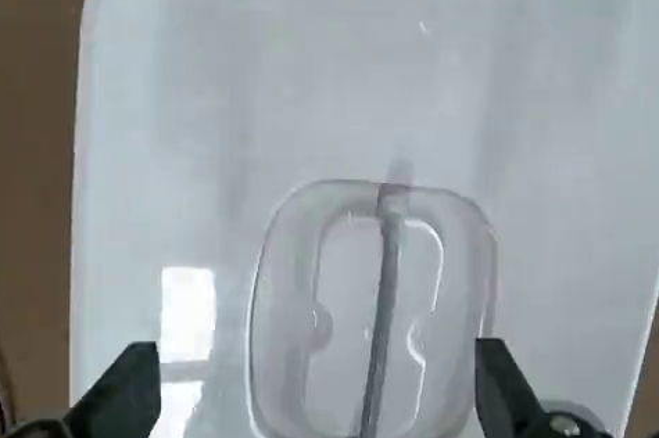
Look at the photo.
My fingers vs the recessed handle at (380, 325): how far apart, left to right?
I need to move sideways to line up with the recessed handle at (380, 325), and the move is 0.8 in to the right.

The recessed handle at (380, 325): how far in front of the fingers, along the direction the hand points?
The approach depth from the fingertips to the recessed handle at (380, 325) is about 2.3 in.

